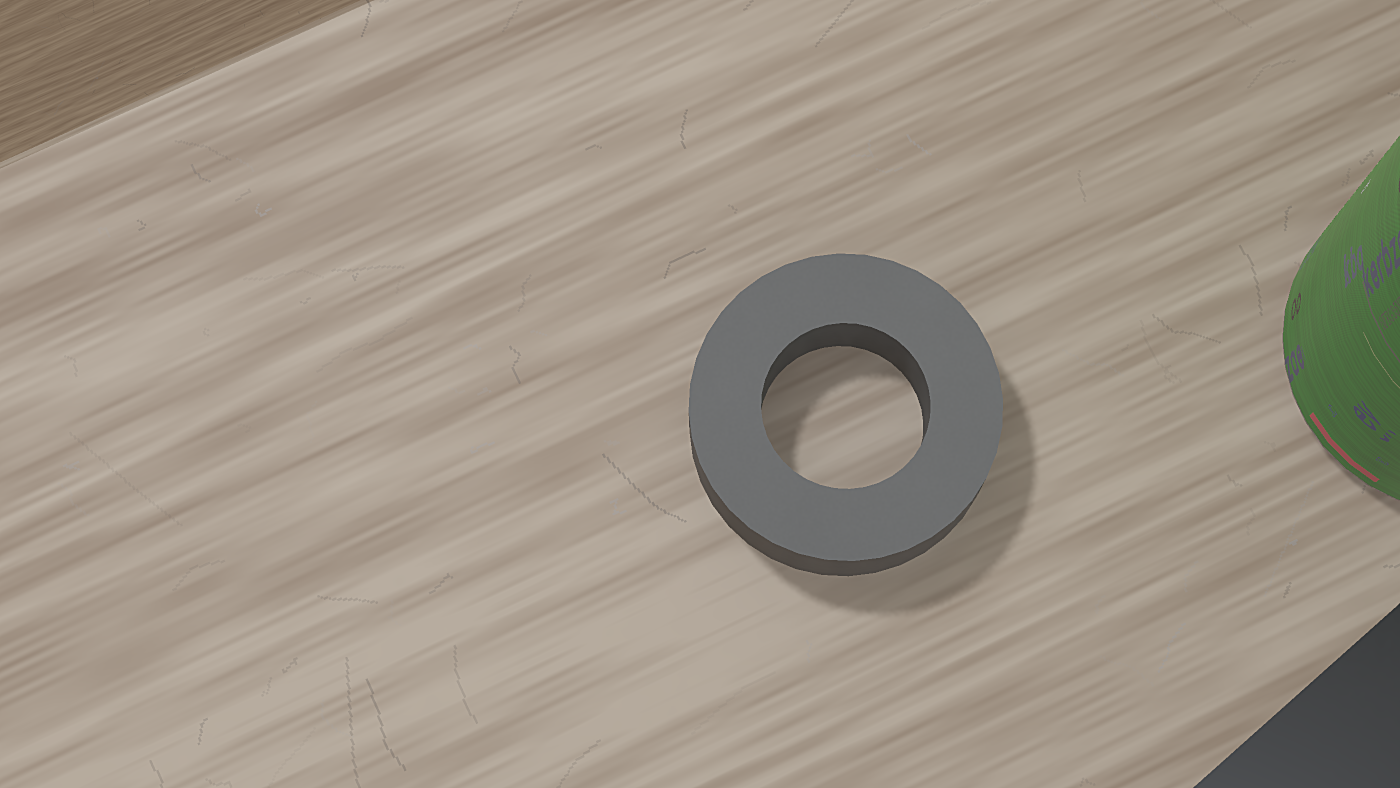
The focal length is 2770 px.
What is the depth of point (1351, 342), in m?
0.489
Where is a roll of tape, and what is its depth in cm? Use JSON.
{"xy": [881, 326], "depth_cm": 52.5}
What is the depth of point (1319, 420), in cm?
52.7
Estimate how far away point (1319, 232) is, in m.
0.549
